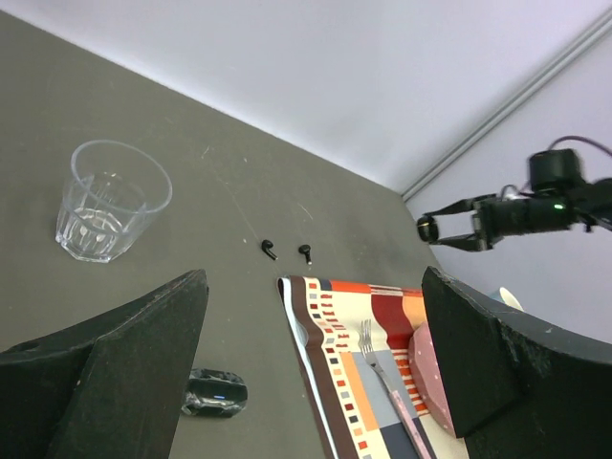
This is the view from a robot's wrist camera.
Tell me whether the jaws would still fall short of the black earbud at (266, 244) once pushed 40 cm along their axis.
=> No.
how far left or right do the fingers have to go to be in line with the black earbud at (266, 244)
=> Left 0.065 m.
